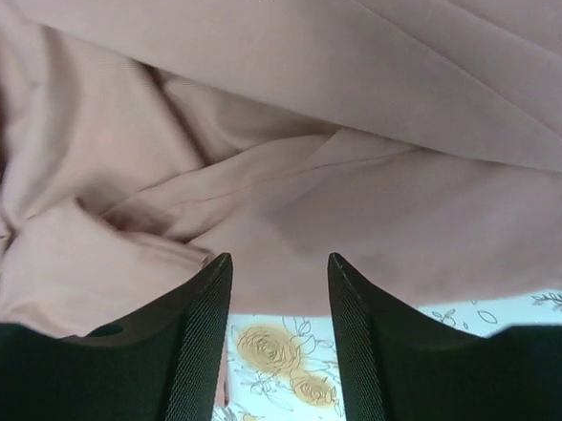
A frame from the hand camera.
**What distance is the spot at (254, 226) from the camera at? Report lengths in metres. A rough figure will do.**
0.19

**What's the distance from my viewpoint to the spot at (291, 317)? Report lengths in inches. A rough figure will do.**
9

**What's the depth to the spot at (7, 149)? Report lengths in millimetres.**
227

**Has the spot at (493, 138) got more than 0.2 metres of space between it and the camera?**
No.

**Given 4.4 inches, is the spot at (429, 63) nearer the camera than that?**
No.

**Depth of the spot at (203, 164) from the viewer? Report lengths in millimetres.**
196

